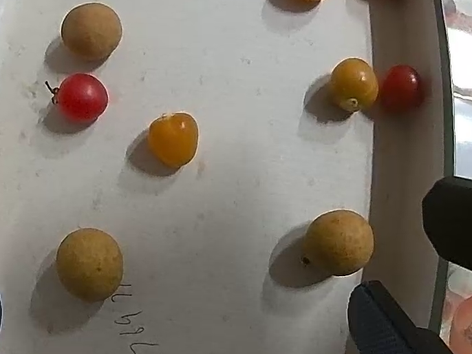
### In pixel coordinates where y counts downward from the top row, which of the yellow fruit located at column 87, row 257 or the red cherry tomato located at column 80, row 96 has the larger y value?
The yellow fruit.

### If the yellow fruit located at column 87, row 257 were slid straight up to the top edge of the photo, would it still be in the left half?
Yes.

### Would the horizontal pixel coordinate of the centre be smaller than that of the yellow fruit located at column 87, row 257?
No.

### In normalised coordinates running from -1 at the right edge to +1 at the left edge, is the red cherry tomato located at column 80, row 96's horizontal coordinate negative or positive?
Positive.

